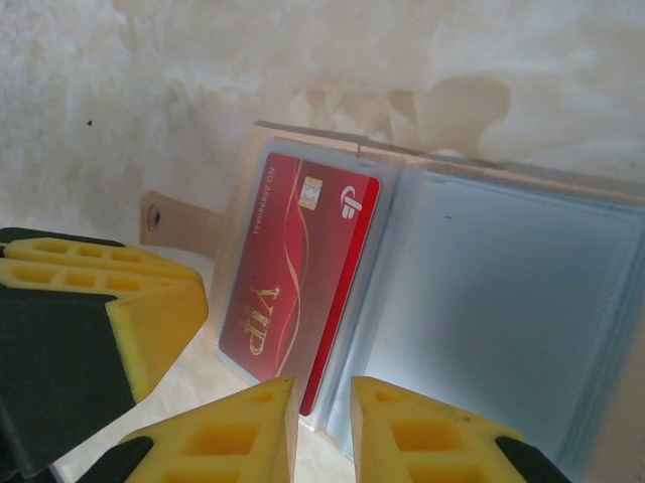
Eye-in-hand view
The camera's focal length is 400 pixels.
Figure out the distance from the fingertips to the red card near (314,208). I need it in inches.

3 inches

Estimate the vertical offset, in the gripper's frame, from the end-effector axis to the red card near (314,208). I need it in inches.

up: 1 inch

